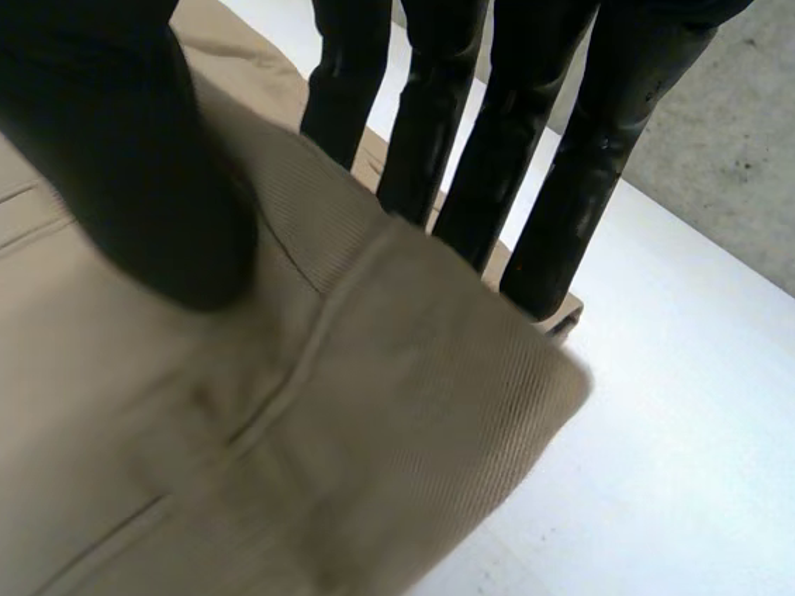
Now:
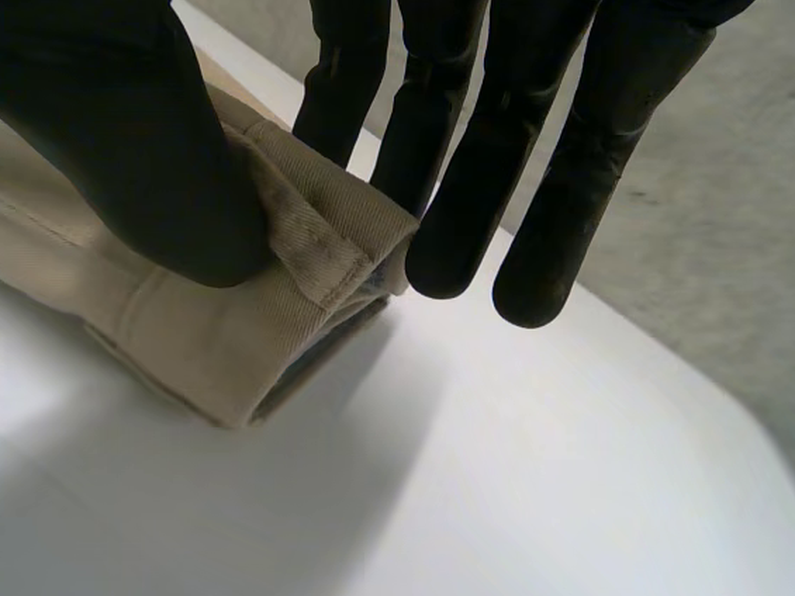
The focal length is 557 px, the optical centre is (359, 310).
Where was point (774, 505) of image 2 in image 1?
out of view
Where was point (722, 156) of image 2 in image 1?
out of view
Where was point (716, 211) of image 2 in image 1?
out of view
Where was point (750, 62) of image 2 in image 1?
out of view
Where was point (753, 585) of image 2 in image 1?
out of view
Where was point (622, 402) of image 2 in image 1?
out of view
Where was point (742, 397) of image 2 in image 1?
out of view
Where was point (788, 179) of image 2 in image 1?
out of view
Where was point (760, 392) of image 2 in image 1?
out of view
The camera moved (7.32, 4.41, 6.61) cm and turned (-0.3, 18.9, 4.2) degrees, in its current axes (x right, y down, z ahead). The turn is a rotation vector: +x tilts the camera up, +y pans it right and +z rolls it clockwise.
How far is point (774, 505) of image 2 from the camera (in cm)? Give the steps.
In image 1: out of view, so can't triangulate
Depth ≈ 47.2 cm
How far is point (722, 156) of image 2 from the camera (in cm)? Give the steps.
In image 1: out of view, so can't triangulate
Depth ≈ 52.4 cm
